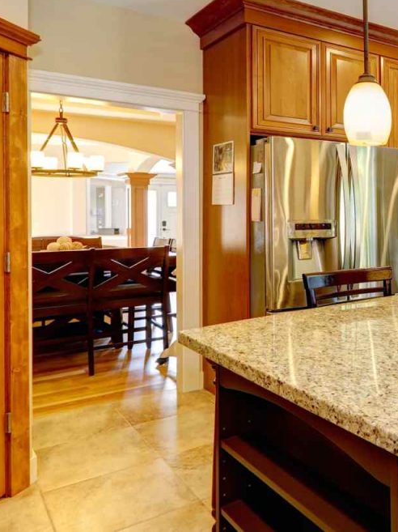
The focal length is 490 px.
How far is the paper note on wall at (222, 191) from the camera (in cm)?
313.7
